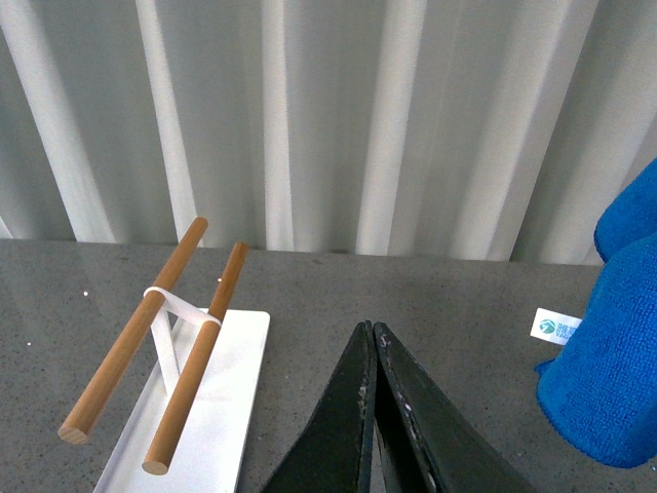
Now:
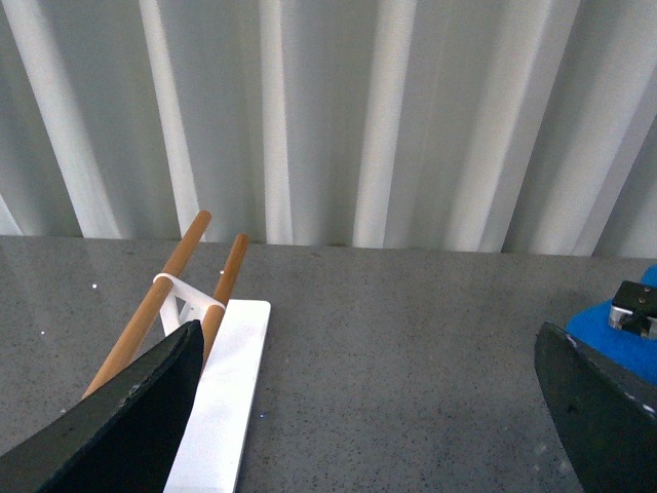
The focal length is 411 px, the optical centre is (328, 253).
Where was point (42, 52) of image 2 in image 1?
[32, 48]
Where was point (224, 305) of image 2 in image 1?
[220, 320]
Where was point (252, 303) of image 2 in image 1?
[250, 314]
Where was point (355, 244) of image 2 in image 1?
[359, 251]
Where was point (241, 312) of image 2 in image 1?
[239, 324]
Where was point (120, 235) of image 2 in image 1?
[114, 239]
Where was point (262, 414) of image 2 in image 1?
[259, 436]
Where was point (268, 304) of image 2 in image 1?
[267, 315]
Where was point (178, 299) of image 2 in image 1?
[170, 314]
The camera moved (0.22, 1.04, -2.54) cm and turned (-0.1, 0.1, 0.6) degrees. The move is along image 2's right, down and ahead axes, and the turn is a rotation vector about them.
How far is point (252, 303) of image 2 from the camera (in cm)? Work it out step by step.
In image 1: (250, 314)
Lens distortion: small
Without the rotation = (250, 314) rotated by (0.1, -0.1, -0.6) degrees = (250, 314)
Shift in y = 314 - 303 = 11 px
Pixels from centre = 314 - 253 = 61 px
Depth = (focal length · move down - pixels from centre · move ahead) / shift = (411 · 1.04 - 61 · (-2.54)) / 11 = (427.44 - (-154.94)) / 11 = 582.38 / 11 = 52.9 cm
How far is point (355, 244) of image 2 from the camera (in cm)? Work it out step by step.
In image 1: (359, 251)
Lens distortion: small
Without the rotation = (359, 251) rotated by (0.1, -0.1, -0.6) degrees = (358, 250)
Shift in y = 250 - 244 = 6 px, too small to triangulate
Depth ≈ 68.9 cm
